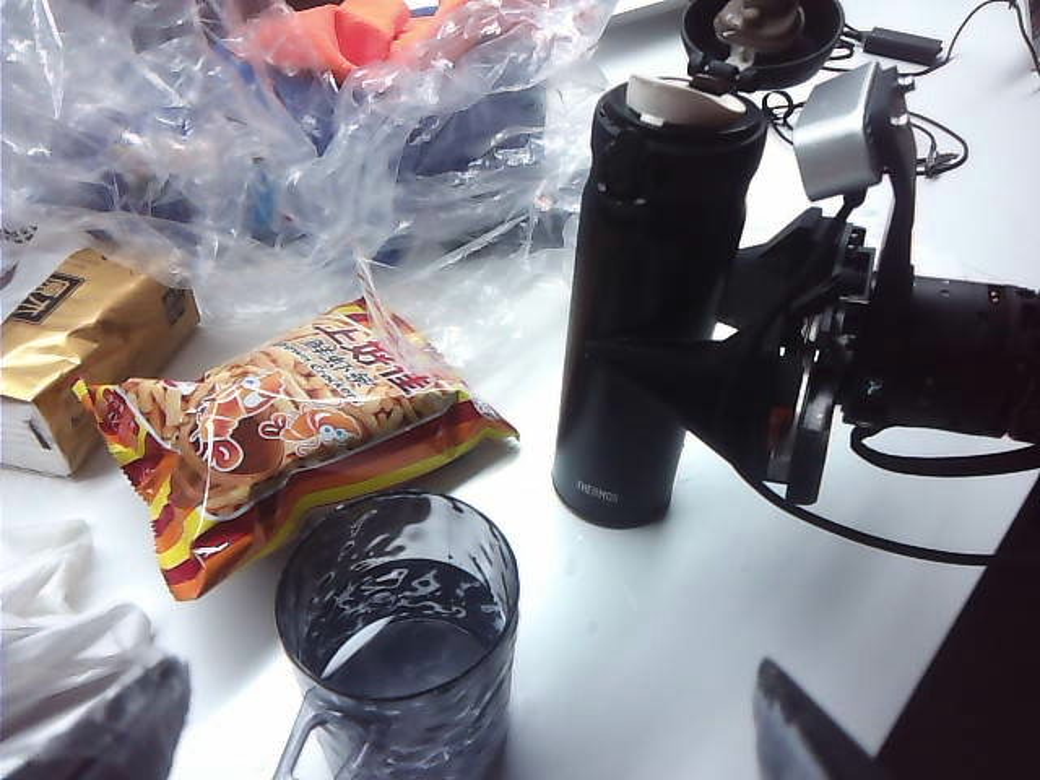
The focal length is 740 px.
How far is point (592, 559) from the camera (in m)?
0.359
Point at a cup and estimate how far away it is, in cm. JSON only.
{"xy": [395, 605], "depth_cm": 29.2}
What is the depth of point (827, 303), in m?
0.258
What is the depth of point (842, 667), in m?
0.324
